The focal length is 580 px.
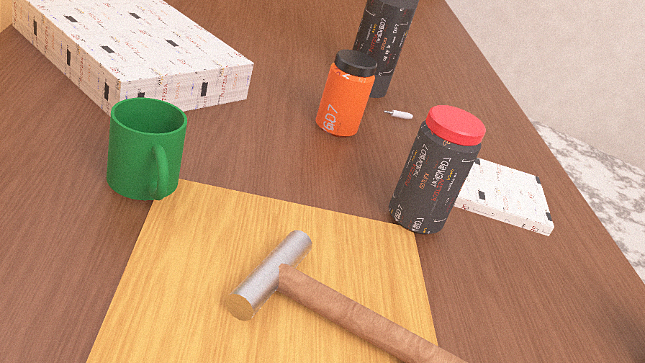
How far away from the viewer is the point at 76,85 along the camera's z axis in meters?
0.727

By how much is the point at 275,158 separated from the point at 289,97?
17.9cm

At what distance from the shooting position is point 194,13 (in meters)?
1.043

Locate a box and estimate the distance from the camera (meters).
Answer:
(134, 52), 0.719 meters

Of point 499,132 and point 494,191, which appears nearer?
point 494,191

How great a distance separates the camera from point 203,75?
734 millimetres

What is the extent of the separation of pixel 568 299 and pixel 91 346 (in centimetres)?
48.3

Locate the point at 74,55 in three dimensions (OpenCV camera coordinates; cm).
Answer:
(-30.5, -15.5, 71.1)

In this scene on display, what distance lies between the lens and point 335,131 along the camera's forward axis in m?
0.786

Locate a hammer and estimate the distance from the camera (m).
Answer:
[327, 304], 0.494 m

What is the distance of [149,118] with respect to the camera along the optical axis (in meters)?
0.600

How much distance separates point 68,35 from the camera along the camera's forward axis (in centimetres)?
71.0

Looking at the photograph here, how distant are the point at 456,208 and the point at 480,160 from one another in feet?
0.419

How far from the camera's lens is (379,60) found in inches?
35.51

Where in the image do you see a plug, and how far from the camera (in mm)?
(399, 114), 895 mm

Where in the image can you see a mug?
(145,148)

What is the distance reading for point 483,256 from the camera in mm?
654

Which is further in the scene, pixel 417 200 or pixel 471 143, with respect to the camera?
pixel 417 200

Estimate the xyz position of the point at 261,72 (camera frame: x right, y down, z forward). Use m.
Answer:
(-0.096, -0.171, 0.908)

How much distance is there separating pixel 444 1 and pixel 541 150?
813 mm

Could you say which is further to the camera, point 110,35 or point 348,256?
point 110,35
